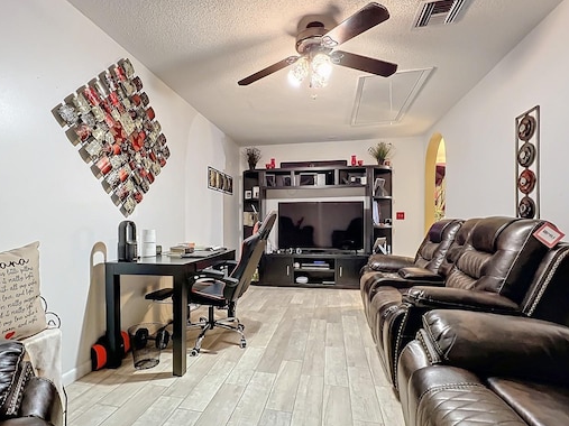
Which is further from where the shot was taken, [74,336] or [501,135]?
[501,135]

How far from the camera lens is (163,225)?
2.98 m

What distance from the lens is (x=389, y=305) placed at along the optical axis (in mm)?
2010

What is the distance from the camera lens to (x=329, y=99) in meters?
3.58

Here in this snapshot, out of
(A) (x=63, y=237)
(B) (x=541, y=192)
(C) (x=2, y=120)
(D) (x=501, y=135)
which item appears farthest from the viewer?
(D) (x=501, y=135)

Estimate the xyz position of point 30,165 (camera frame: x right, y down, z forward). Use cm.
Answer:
(-138, -26, 170)

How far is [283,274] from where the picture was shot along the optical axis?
16.2 ft

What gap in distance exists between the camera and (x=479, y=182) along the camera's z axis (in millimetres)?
3172

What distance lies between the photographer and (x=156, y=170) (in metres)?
2.85

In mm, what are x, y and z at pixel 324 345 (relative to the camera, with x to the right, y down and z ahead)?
(321, 1082, 2547)

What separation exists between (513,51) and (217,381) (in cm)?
325

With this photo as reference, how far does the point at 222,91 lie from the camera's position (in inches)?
130

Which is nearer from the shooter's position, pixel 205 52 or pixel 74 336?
pixel 74 336

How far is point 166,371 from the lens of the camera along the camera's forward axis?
6.74 ft

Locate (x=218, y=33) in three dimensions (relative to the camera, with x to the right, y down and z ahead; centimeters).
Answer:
(-47, -126, 232)

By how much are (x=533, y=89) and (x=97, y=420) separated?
3.37m

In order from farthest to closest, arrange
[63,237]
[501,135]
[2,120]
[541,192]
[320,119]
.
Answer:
[320,119] → [501,135] → [541,192] → [63,237] → [2,120]

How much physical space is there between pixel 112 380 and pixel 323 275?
3.49m

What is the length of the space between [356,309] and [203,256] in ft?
6.63

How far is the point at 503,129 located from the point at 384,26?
1.34m

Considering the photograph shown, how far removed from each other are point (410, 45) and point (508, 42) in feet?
2.33

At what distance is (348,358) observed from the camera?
2.32m
